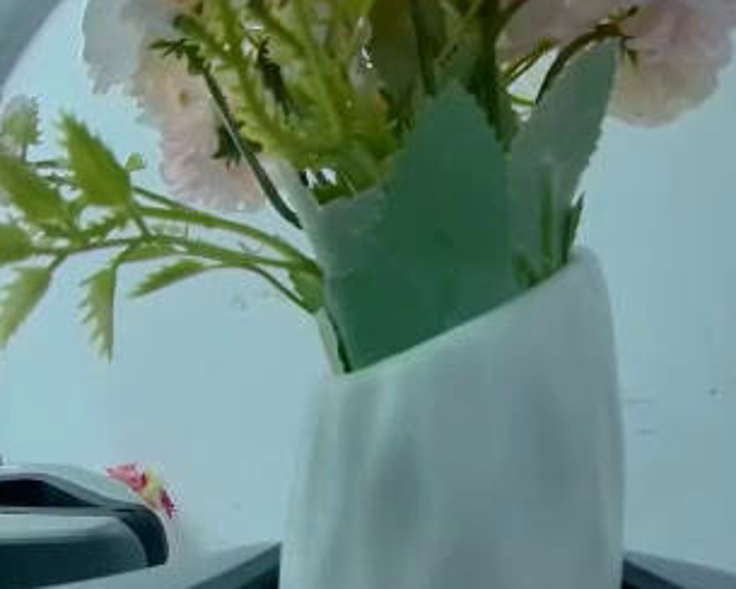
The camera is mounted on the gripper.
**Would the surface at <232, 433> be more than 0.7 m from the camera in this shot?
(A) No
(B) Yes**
A

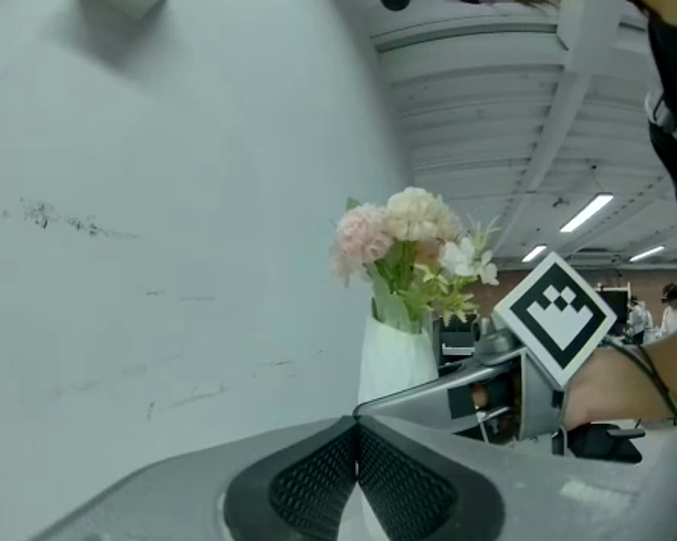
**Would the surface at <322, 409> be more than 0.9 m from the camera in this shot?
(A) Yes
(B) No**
B

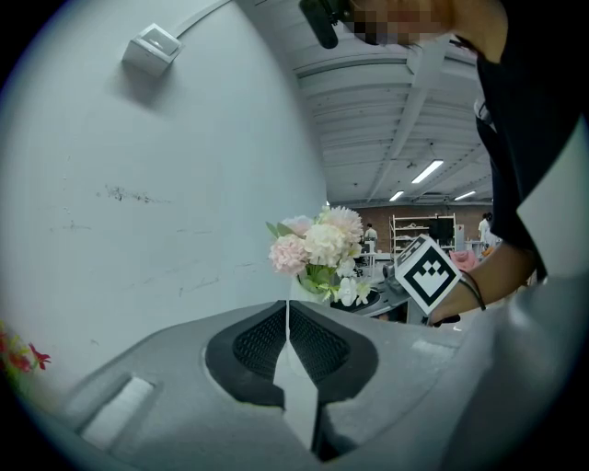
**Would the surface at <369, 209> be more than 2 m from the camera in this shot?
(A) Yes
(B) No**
A

